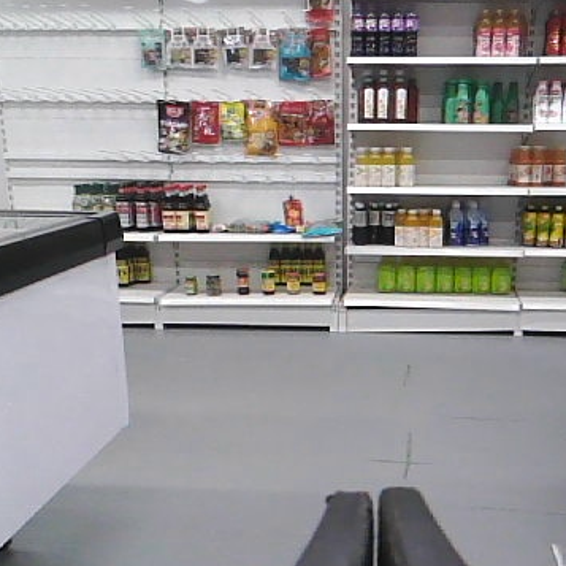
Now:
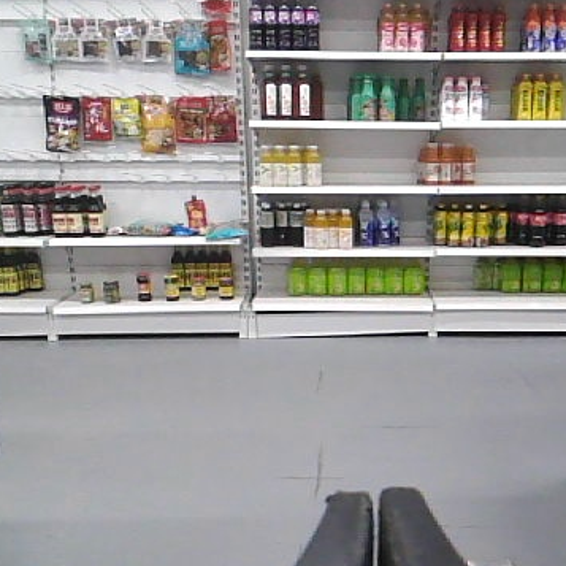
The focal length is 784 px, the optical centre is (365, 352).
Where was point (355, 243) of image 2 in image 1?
[445, 242]
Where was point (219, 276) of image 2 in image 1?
[313, 272]
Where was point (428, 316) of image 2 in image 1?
[514, 315]
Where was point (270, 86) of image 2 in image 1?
[368, 90]
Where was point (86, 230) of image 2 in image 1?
[192, 227]
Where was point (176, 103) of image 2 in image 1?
[279, 108]
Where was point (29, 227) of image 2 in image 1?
[141, 223]
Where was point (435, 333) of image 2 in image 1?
[520, 332]
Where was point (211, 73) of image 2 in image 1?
[312, 79]
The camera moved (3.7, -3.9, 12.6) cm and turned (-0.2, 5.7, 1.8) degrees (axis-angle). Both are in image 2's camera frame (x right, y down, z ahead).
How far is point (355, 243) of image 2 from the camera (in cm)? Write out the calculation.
Match in image 1: (445, 242)
Lens distortion: small
Corrected for the turn = (445, 242) rotated by (0.2, -5.7, -1.8) degrees = (363, 239)
Disparity in x = 363 - 355 = 8 px, too small to triangulate
Estimated depth: about 387.6 cm
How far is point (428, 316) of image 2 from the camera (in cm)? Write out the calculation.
Match in image 1: (514, 315)
Lens distortion: small
Corrected for the turn = (514, 315) rotated by (0.2, -5.7, -1.8) degrees = (433, 309)
Disparity in y = 309 - 316 = -7 px, too small to triangulate
Estimated depth: about 383.2 cm
